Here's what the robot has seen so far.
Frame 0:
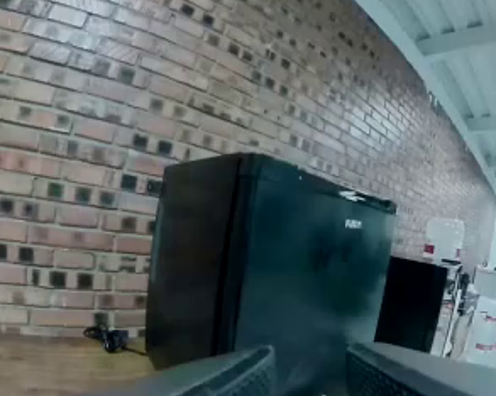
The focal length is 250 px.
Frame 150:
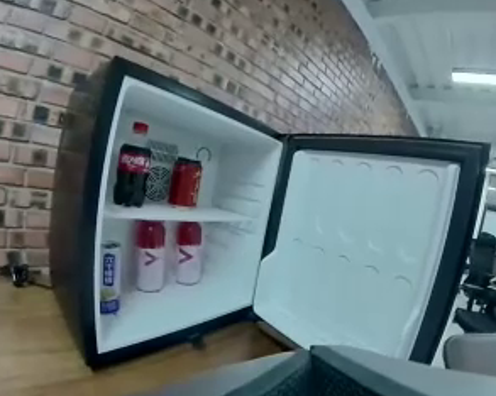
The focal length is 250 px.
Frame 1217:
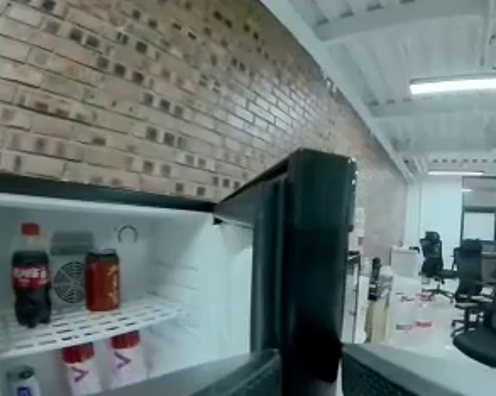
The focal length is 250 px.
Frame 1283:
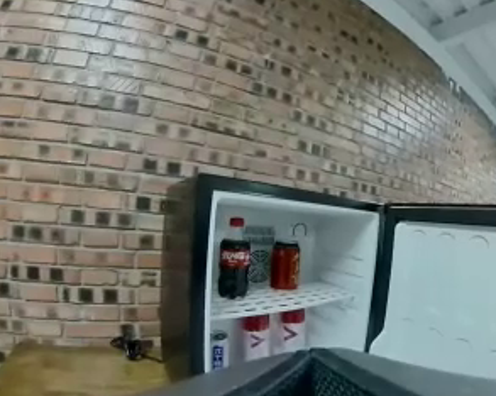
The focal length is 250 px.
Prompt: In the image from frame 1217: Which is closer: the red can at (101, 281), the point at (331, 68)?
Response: The red can at (101, 281), I think.

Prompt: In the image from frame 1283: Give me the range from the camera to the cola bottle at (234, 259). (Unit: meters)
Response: About 0.497 metres from the camera.

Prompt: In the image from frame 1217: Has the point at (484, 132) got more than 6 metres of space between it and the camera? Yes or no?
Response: no

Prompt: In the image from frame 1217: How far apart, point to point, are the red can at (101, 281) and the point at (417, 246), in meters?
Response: About 5.227 metres apart.

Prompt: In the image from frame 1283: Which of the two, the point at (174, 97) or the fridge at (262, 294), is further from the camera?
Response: I'd go with the point at (174, 97).

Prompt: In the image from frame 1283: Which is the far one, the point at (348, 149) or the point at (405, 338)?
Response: Farther: the point at (348, 149)

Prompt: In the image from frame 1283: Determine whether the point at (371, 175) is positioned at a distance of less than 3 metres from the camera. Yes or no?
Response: yes

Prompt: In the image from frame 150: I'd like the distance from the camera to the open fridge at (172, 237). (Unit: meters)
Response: The open fridge at (172, 237) sits about 0.660 metres away.

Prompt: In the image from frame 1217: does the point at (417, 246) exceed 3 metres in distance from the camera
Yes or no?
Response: yes

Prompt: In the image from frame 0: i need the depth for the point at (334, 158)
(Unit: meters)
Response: Its depth is about 1.208 metres.

